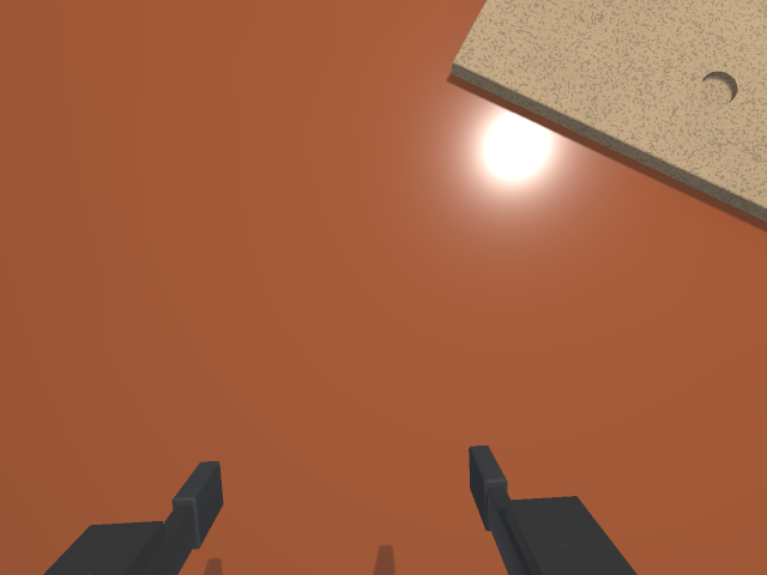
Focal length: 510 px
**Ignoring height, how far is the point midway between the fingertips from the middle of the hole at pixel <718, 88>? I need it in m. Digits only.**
0.220

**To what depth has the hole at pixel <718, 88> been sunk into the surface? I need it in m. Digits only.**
0.004

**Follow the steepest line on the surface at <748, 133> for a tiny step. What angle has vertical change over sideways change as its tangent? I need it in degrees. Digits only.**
0

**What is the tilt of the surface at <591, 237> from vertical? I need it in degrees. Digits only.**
90

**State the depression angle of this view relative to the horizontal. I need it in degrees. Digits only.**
83

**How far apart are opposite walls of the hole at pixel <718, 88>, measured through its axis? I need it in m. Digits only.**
0.017

